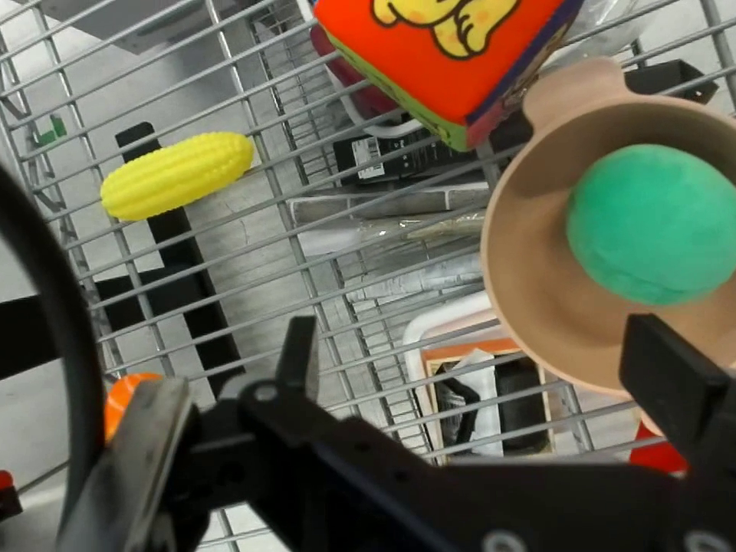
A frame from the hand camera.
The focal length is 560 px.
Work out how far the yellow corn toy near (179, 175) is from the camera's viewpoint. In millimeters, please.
293 mm.
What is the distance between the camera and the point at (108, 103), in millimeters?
1110 mm.
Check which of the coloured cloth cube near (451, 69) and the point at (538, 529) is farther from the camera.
The coloured cloth cube near (451, 69).
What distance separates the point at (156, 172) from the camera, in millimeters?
294 mm.
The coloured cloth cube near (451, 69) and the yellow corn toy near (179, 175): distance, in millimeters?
156 mm.
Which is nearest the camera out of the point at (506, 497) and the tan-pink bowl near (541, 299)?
The point at (506, 497).
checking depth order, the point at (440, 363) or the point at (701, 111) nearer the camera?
The point at (701, 111).
